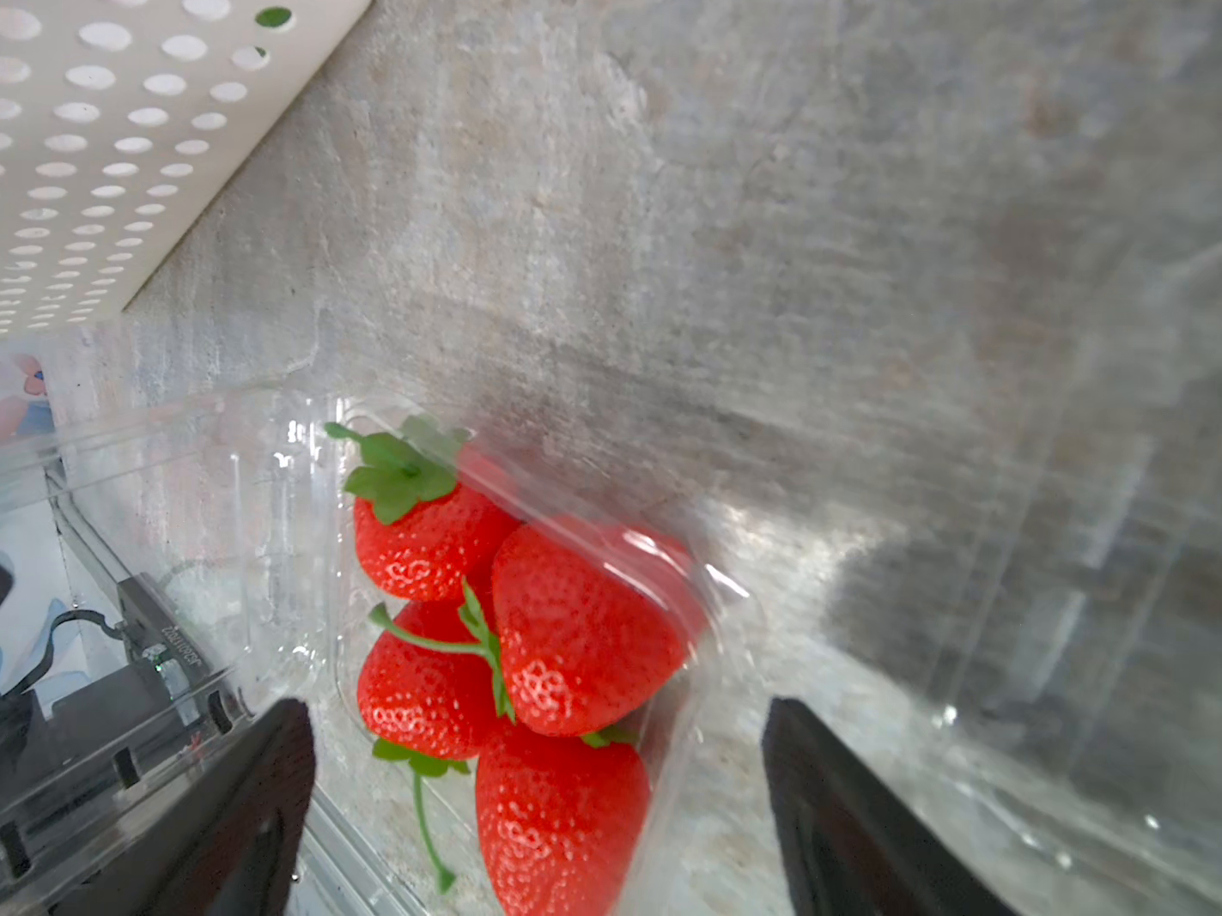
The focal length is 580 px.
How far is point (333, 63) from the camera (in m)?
0.162
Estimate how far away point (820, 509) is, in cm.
10.5
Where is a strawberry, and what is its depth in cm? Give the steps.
Location: (564, 796)
Opposite edges: (476, 814), (636, 842)
Size in pixels = √((636 − 476)² + (842 − 814)²) = 162 px
True size ≈ 3.5 cm
Distance = focal length × true size ÷ size in pixels = 580 × 3.5 ÷ 162 = 12.5 cm
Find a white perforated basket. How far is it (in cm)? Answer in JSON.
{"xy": [124, 20], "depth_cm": 12.0}
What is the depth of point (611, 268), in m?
0.121
